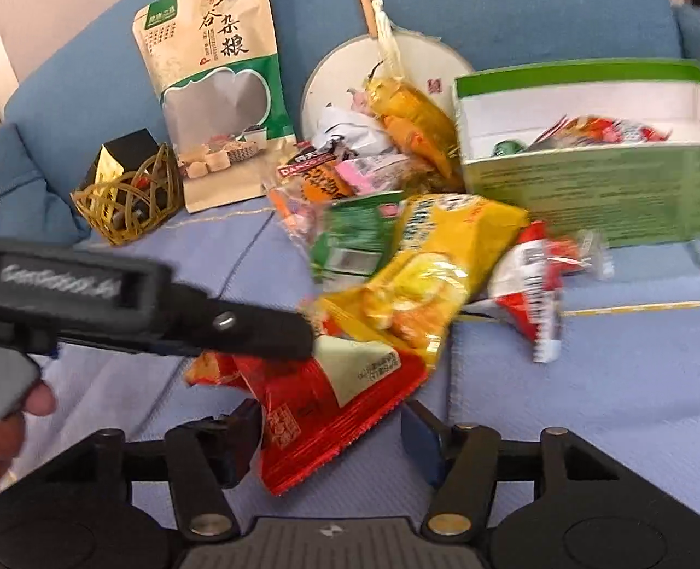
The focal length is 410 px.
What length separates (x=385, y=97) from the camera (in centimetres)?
34.4

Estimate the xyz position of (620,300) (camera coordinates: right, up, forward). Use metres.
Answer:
(0.142, -0.006, 0.181)

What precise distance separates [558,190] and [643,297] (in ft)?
0.247

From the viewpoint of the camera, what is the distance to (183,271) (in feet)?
1.115

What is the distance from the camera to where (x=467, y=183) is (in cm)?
21.5

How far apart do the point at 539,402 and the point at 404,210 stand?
12.8 centimetres

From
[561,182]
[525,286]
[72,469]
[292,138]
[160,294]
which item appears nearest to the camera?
[72,469]

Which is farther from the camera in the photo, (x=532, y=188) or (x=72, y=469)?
(x=532, y=188)

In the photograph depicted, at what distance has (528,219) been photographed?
0.682 ft

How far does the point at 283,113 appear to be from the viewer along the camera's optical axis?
0.402 m

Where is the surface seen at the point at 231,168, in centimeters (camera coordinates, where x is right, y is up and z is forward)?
(-12.3, 12.3, 40.5)

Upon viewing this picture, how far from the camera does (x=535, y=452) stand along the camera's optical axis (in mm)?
82

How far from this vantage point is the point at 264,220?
0.371 metres

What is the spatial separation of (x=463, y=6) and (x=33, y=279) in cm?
42.4

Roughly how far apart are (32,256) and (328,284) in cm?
16.6

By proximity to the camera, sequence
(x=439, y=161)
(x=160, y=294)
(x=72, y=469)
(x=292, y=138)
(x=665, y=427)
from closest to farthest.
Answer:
(x=72, y=469)
(x=160, y=294)
(x=665, y=427)
(x=439, y=161)
(x=292, y=138)

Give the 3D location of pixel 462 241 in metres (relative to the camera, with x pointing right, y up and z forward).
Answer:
(0.056, 0.022, 0.198)

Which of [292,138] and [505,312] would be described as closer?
[505,312]

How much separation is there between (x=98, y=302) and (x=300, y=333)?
0.067 meters

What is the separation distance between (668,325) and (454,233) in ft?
0.402

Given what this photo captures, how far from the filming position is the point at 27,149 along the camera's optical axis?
1.807 feet

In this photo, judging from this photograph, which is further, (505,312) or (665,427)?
(505,312)

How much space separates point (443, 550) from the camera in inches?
1.93
